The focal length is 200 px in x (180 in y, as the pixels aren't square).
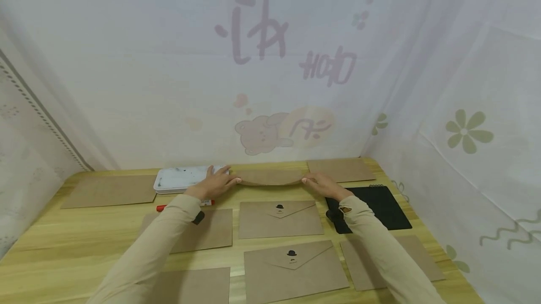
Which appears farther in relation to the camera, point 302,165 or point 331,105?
point 302,165

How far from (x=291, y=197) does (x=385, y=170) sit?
0.37 m

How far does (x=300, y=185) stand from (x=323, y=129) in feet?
0.69

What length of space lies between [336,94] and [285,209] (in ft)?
1.25

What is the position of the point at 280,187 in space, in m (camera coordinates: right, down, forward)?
(0.014, 0.122, 0.608)

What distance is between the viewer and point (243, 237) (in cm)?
49.1

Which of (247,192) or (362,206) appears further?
(247,192)

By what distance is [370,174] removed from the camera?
695 millimetres

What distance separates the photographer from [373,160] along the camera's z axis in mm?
738

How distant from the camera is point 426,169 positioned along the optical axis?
0.53 m

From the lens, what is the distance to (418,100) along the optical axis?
520 mm

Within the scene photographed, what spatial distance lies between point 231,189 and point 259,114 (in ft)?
0.84

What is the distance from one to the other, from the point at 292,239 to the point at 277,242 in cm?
3.8

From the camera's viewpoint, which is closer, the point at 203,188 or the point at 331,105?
the point at 203,188

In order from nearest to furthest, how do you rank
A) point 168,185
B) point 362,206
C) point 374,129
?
1. point 362,206
2. point 168,185
3. point 374,129

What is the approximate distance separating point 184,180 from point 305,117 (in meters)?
0.41

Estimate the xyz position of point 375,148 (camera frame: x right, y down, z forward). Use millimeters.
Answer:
(357, -14, 708)

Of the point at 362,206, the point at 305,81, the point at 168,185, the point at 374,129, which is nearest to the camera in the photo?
the point at 362,206

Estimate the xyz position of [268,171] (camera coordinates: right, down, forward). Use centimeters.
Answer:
(-2.5, 7.2, 65.7)

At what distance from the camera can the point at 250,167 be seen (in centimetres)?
67.4

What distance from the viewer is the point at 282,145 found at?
2.155 feet

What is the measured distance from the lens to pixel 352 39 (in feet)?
1.44

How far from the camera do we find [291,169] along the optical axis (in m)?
0.67
